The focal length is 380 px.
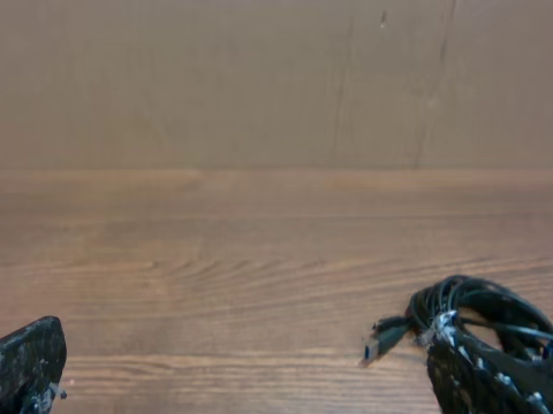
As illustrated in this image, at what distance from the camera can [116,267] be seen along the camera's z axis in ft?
1.262

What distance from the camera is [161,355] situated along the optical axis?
29.2 cm

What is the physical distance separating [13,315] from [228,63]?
419 mm

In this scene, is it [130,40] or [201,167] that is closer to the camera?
[130,40]

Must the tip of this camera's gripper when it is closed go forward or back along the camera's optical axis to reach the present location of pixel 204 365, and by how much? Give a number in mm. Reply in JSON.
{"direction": "forward", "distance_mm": 192}

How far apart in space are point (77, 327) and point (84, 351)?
3.1 centimetres

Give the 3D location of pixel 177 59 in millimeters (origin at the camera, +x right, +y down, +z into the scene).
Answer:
(-144, -216, 537)

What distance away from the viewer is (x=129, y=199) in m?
0.515

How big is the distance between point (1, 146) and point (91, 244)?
307 millimetres

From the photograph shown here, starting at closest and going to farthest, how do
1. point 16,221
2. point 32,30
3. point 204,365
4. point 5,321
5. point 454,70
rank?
point 204,365
point 5,321
point 16,221
point 32,30
point 454,70

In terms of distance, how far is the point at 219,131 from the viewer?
0.592 metres

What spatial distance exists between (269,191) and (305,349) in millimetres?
285

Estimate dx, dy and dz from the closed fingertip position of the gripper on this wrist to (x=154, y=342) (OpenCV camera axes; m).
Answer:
(-0.094, 0.079, 0.209)

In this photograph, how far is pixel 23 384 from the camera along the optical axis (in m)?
0.076

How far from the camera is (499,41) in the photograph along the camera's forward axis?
1.882 ft

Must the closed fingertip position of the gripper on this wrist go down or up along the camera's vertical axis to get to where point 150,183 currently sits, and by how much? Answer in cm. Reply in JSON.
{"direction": "up", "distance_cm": 7.0}

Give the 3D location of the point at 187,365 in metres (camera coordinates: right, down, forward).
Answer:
(-0.070, 0.123, 0.286)

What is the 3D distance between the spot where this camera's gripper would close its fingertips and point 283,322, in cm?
24.7

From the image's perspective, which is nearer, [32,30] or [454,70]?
[32,30]

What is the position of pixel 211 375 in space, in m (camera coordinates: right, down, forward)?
(-0.050, 0.128, 0.279)

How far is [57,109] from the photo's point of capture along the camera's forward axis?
551 millimetres

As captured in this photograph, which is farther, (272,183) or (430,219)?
(272,183)

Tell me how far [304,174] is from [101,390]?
43.2 centimetres

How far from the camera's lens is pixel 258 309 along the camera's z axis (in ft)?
1.123

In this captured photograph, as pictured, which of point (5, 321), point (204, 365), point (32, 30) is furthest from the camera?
point (32, 30)

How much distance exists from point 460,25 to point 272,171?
34.7 centimetres

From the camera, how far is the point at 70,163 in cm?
59.2
